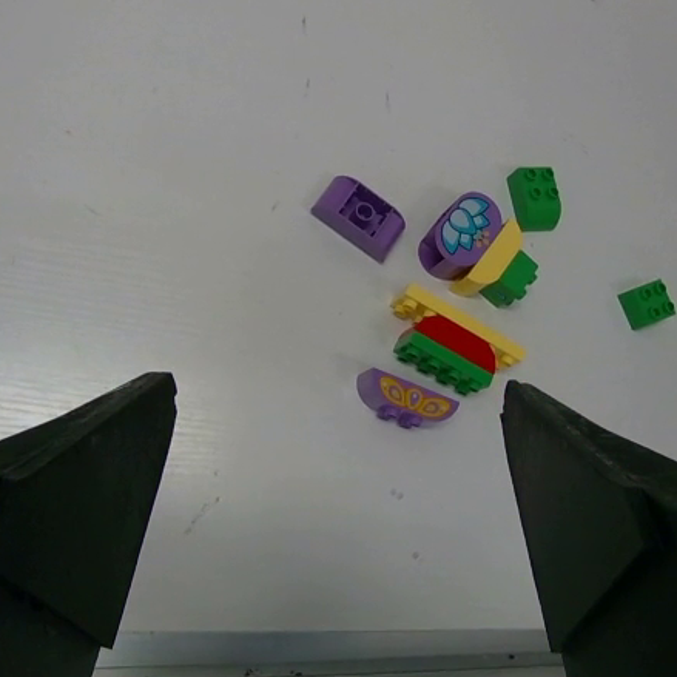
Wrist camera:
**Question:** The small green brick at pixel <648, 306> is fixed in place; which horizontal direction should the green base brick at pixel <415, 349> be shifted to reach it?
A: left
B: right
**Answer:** B

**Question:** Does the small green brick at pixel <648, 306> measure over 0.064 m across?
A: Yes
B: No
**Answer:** B

